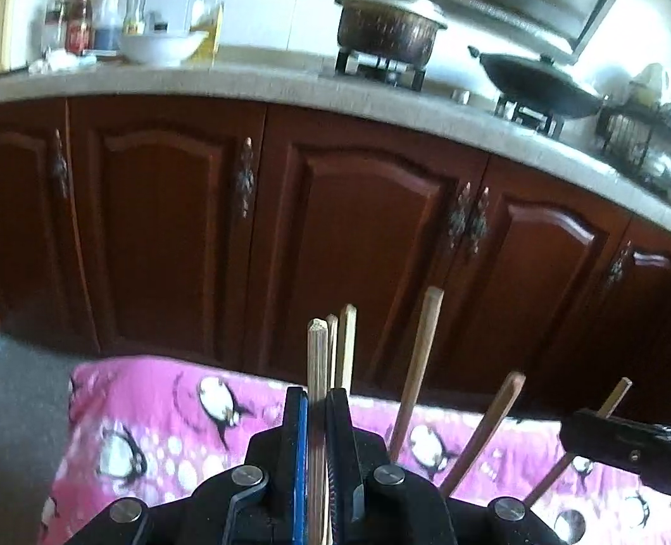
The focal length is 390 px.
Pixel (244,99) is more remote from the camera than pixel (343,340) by 16.8 inches.
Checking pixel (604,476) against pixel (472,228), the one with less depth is pixel (604,476).
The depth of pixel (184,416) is 11.7 inches.
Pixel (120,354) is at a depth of 35.3 inches.
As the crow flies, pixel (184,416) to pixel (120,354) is 29.3 inches.
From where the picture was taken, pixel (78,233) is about 27.9 inches away.
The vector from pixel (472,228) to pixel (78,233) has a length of 32.0 inches.
